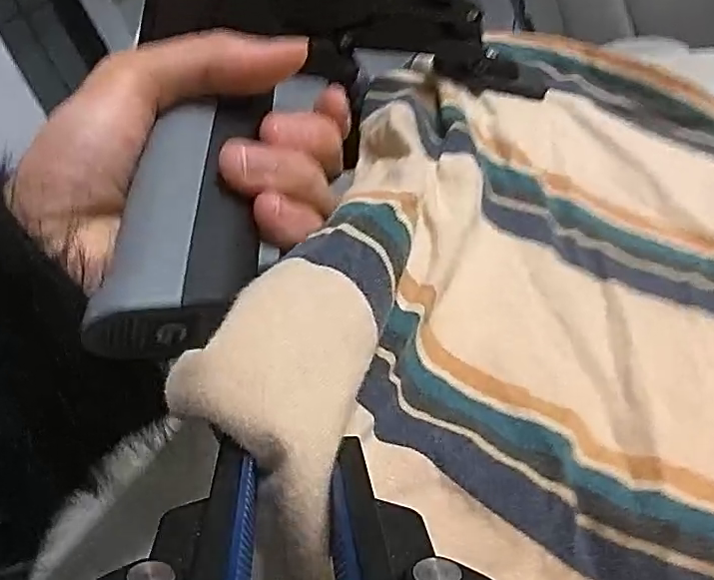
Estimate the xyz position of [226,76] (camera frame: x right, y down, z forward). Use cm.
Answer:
(-3.6, -6.2, 16.6)

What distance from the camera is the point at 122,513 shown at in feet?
0.849

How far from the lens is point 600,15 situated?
4.758 feet

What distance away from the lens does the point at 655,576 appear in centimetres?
13.9

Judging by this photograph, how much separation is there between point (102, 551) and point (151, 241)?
176 millimetres

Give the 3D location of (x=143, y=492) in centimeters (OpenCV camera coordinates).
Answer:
(-10.0, 9.6, 26.6)

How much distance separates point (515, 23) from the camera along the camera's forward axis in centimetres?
176.9

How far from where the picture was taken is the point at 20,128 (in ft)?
5.780

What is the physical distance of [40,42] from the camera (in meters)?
2.538

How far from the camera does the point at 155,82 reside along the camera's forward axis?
0.526ft

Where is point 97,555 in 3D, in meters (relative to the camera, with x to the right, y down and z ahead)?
(-0.117, 0.123, 0.244)

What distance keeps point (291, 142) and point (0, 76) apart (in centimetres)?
201.8

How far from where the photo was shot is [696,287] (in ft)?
0.673

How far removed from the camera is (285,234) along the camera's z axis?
0.546 feet
